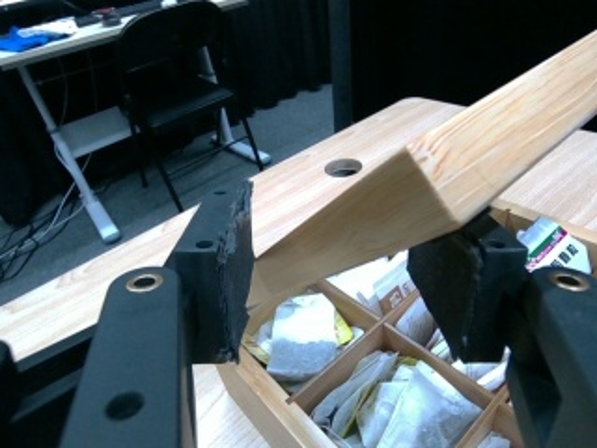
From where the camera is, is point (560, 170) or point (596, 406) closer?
point (596, 406)

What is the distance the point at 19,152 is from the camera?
1.86 metres

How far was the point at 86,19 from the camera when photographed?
1.70 meters

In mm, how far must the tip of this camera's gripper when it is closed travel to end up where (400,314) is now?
149

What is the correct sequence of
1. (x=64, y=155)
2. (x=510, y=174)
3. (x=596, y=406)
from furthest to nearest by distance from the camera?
1. (x=64, y=155)
2. (x=510, y=174)
3. (x=596, y=406)

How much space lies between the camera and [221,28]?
5.262 ft

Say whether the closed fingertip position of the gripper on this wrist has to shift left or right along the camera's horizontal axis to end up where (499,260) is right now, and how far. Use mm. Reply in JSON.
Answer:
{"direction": "right", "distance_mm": 32}

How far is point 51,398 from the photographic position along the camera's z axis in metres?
0.07

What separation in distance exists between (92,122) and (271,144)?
0.91m

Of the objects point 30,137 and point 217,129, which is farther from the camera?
point 217,129

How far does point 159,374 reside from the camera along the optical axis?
0.05 metres

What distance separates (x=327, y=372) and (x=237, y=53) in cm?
259.5

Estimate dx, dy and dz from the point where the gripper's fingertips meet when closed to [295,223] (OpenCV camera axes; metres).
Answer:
(-0.010, 0.004, 0.342)

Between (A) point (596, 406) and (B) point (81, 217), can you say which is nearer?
(A) point (596, 406)

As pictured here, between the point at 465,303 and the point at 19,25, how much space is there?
2264mm

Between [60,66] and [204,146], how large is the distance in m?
0.78

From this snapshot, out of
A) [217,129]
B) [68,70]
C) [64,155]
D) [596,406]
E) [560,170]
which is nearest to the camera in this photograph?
[596,406]

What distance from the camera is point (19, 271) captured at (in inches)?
63.91

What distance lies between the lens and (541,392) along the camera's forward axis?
71mm

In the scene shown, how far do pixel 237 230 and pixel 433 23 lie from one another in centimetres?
101.5

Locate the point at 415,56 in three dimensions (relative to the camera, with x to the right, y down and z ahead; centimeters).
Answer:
(29.9, -42.8, 102.8)

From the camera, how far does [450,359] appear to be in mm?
208

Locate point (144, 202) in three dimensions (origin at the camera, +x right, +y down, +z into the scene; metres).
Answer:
(-0.719, -0.101, 1.908)

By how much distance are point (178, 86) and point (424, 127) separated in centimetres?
158.7

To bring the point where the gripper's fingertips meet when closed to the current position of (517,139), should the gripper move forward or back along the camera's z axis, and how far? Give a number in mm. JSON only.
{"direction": "back", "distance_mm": 33}

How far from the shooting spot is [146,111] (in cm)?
169.0

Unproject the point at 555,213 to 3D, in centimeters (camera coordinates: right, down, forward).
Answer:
(25.5, -1.0, 39.5)
